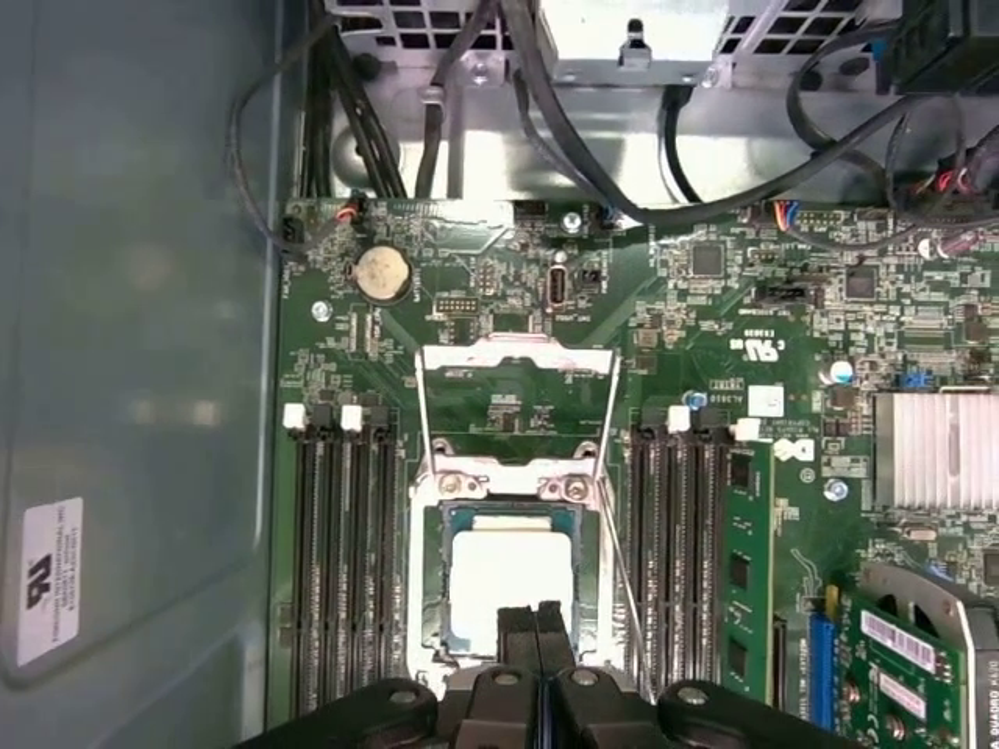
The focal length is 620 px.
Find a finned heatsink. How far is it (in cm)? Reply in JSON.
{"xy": [938, 453], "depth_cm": 22.1}
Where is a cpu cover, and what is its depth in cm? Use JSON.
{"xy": [519, 348], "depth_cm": 23.2}
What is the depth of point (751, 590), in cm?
20.5
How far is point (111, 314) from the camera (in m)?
0.140
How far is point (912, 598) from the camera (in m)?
0.181
